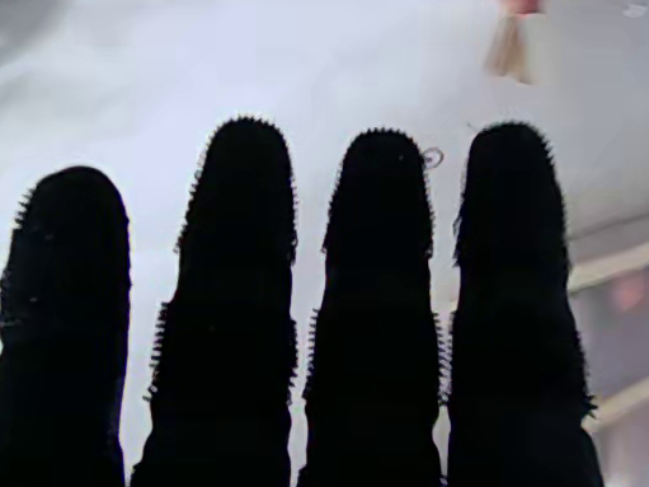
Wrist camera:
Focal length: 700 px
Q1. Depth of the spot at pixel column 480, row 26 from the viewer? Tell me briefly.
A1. Roughly 79.0 cm.

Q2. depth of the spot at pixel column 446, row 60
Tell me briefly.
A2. Looks like 78.2 cm.

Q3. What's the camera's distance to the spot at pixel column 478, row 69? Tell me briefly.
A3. I'd say 79.9 cm.

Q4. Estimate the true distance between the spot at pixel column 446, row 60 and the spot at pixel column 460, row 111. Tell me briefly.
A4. Approximately 6.1 cm.

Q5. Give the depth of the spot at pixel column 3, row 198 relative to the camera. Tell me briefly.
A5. Estimated at 64.3 cm.

